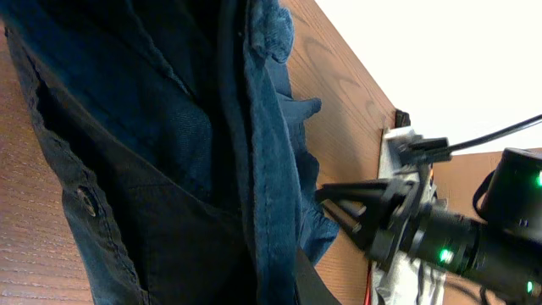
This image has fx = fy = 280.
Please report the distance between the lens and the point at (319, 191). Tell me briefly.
Approximately 0.324 metres.
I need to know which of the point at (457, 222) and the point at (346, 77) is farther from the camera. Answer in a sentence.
It would be the point at (346, 77).
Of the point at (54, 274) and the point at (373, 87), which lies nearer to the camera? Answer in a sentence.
I'd say the point at (54, 274).
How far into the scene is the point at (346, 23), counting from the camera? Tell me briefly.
About 0.524 metres.
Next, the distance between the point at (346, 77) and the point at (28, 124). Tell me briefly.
0.510 metres or so.
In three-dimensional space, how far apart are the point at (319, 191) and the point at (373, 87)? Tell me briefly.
About 0.436 metres, straight-line.
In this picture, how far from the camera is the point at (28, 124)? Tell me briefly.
Maybe 0.188 metres.
